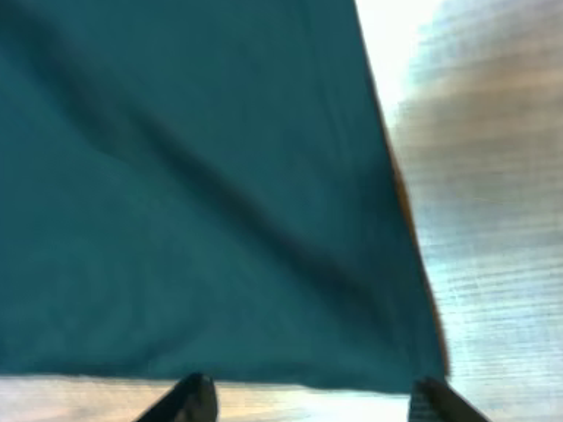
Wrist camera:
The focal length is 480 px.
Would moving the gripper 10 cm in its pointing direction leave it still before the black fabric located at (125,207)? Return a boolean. True
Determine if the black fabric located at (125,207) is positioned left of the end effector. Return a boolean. True
